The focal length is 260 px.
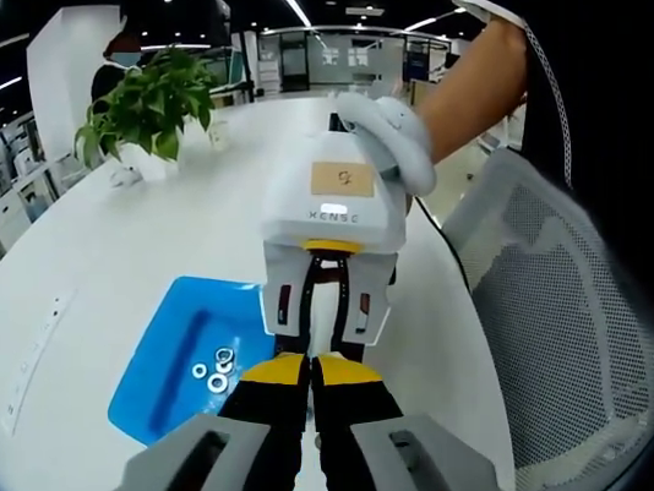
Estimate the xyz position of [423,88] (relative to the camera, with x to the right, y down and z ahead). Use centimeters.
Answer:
(179.2, -280.2, 383.1)

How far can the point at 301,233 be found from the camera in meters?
0.108

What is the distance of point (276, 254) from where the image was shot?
16.5cm

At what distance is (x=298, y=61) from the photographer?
499.8 centimetres

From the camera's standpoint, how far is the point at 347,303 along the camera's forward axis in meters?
0.164

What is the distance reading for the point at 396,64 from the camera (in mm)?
4787

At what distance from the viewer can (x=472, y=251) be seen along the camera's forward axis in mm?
347

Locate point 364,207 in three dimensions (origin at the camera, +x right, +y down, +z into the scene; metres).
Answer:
(0.015, -0.016, 0.105)

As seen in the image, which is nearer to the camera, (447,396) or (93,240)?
(447,396)

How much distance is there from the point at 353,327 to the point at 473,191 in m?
0.287

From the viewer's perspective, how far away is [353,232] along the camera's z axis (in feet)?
0.348

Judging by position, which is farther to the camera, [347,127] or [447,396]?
[447,396]

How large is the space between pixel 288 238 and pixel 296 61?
258.82 inches

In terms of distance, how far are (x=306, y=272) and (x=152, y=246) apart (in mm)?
327

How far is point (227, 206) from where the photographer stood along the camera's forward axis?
17.30 inches

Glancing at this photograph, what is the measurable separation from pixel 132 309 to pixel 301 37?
6.589 meters

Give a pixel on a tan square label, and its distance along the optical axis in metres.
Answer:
(343,178), 0.107 metres

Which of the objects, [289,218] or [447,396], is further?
[447,396]
